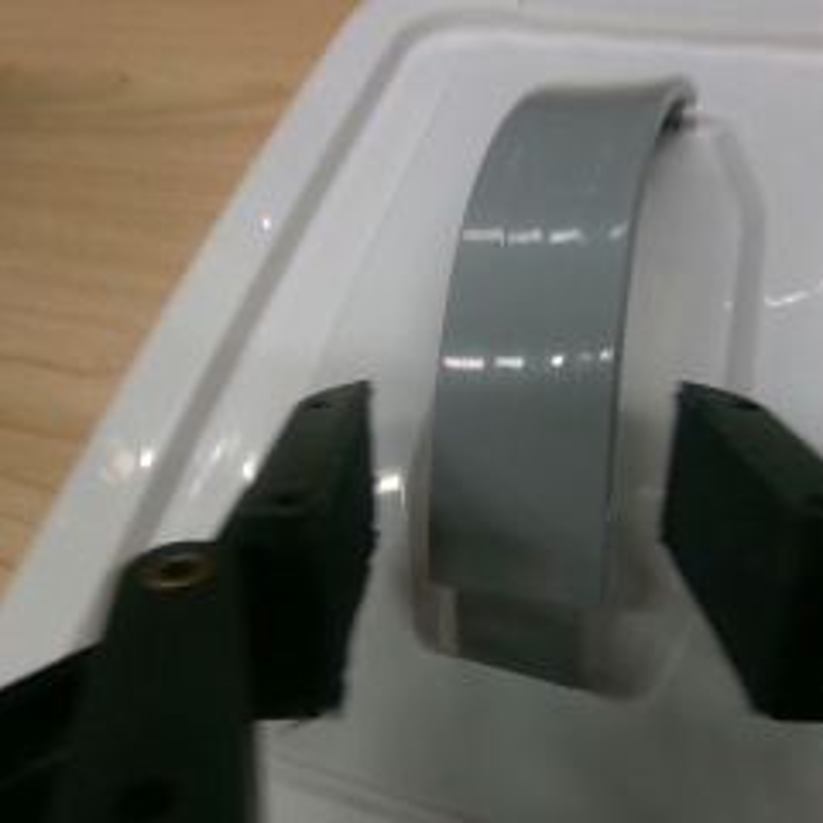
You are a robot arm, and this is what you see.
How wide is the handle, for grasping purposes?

2.4 cm

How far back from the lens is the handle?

9.7 cm

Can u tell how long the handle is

9.2 cm

